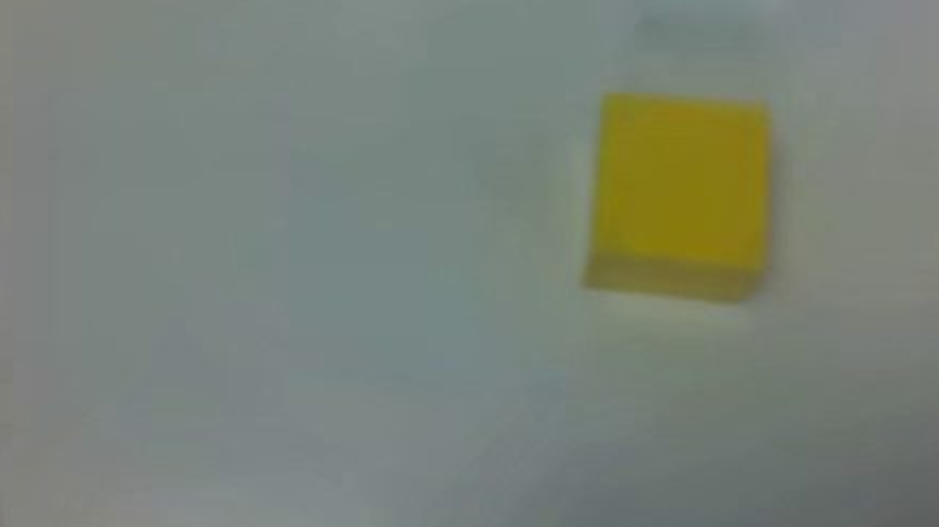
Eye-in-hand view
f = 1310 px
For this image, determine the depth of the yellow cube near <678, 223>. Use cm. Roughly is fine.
30 cm
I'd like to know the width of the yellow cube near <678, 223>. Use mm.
38 mm
